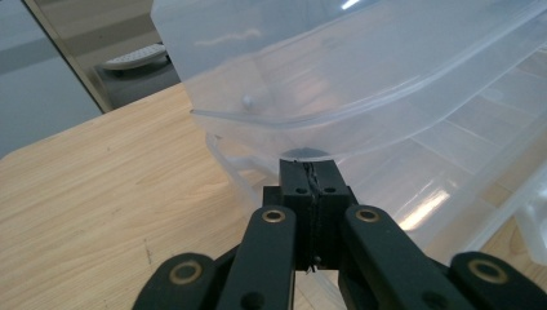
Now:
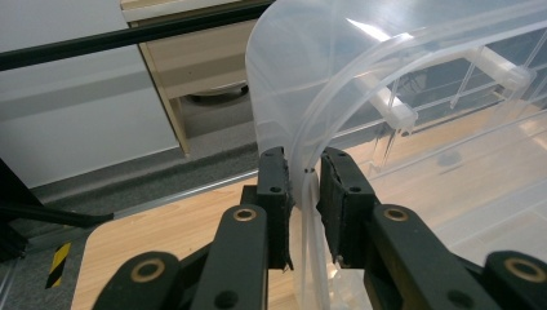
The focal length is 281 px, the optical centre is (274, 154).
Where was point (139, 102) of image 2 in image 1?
[48, 76]
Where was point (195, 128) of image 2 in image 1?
[122, 101]
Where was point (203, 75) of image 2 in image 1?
[116, 39]
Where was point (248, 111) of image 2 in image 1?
[176, 77]
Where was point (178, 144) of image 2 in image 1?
hidden
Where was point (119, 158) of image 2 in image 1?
hidden
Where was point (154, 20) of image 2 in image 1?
out of view
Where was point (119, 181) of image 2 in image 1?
hidden
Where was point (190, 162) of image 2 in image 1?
hidden
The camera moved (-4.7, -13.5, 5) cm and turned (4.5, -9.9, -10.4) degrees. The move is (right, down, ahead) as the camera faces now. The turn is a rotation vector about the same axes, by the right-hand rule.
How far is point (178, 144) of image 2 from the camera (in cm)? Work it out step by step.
In image 1: hidden, so can't triangulate
Estimated depth: about 144.6 cm
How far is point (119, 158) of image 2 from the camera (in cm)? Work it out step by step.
In image 1: hidden, so can't triangulate
Estimated depth: about 137.5 cm
